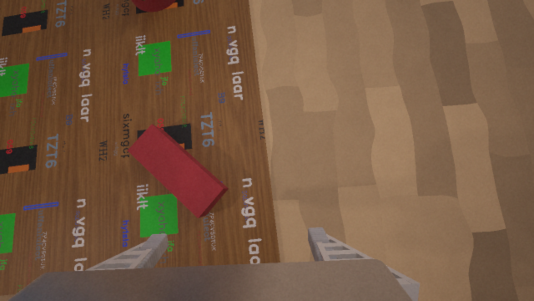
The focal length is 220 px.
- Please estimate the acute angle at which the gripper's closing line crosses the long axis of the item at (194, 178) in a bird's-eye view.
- about 42 deg
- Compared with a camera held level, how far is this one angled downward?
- about 79 deg
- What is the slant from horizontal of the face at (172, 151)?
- about 0 deg
